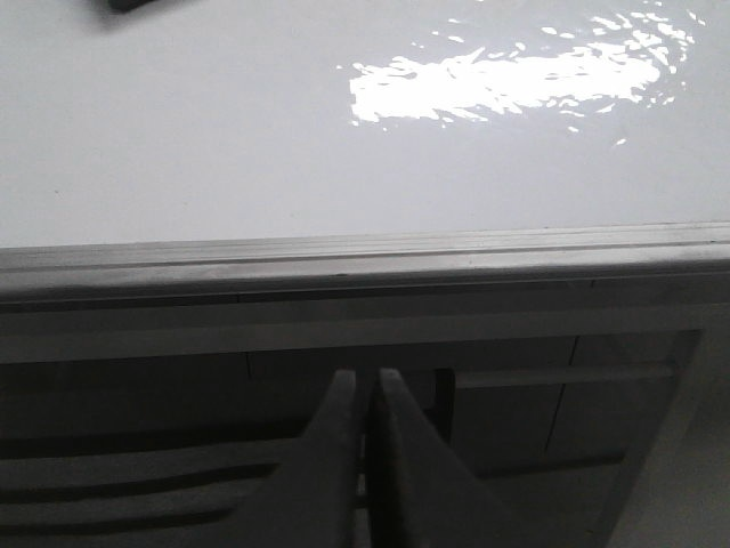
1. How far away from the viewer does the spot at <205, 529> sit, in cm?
40.4
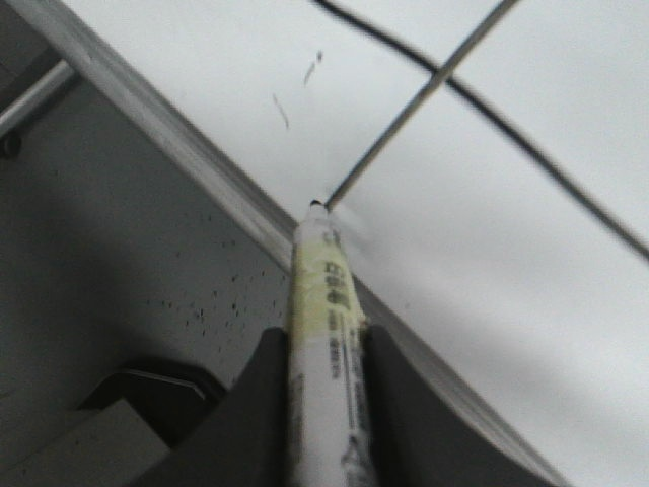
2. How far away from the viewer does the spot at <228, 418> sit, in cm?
7.8
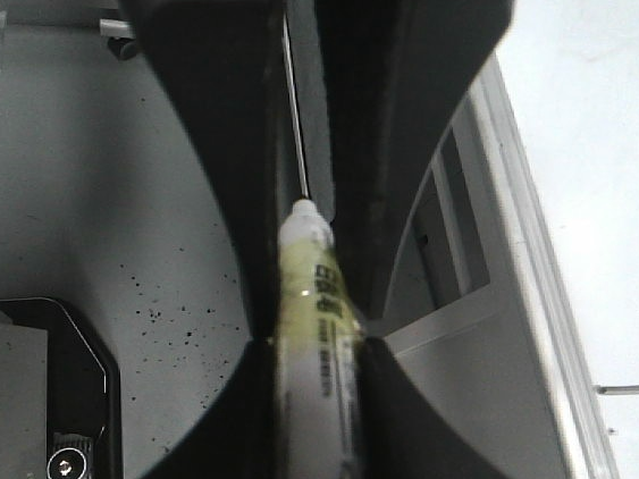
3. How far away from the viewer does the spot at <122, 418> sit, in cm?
99.8
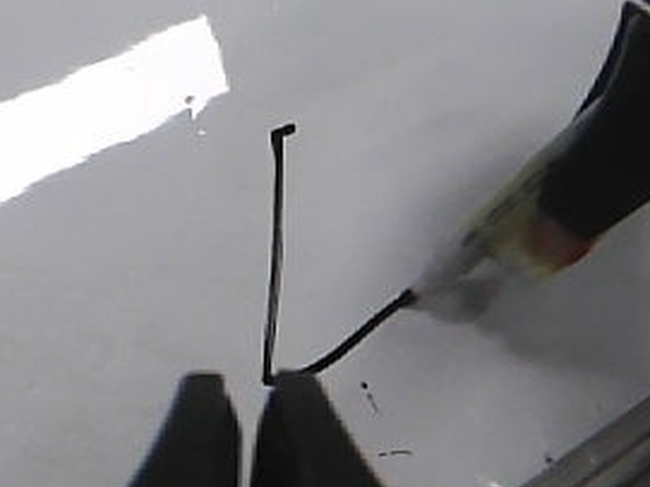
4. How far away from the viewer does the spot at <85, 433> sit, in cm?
37.5
